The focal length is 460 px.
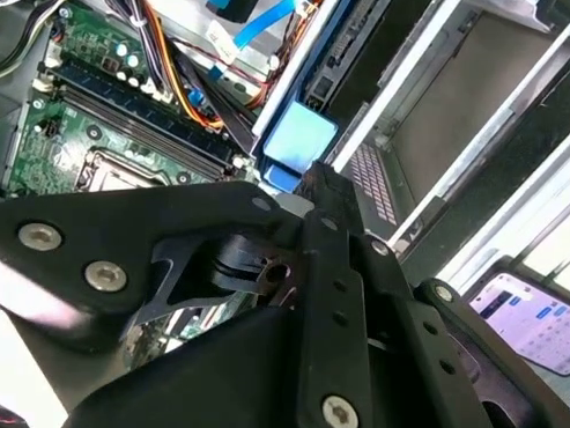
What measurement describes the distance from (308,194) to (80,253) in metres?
0.081

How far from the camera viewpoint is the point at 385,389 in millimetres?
85

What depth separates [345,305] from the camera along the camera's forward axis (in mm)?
90

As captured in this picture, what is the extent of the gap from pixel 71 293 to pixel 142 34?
0.228m

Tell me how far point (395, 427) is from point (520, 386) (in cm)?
4.0

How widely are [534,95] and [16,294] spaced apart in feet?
0.589

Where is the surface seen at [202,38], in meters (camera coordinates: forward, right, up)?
(0.331, -0.059, 0.125)

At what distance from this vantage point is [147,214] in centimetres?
9.4

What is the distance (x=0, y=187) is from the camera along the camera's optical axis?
39.5 cm

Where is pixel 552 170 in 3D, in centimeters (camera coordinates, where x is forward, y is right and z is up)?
(36.4, 21.6, 3.5)

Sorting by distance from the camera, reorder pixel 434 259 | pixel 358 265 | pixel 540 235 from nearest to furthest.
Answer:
pixel 358 265, pixel 434 259, pixel 540 235

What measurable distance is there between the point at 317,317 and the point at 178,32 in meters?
0.298

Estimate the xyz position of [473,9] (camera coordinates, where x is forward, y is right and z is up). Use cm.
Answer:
(30.3, 12.5, 13.6)

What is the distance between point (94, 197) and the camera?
0.090 m

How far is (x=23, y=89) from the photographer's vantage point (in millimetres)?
350

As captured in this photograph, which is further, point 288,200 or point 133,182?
point 133,182

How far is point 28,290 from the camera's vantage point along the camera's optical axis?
2.67 inches

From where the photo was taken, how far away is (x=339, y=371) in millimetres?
73

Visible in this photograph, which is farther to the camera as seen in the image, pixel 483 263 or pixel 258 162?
pixel 483 263

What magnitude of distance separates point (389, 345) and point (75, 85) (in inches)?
11.19

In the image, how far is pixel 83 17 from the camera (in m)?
0.313

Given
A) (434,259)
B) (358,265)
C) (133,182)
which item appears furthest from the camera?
(133,182)

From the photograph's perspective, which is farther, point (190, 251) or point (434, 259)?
point (434, 259)
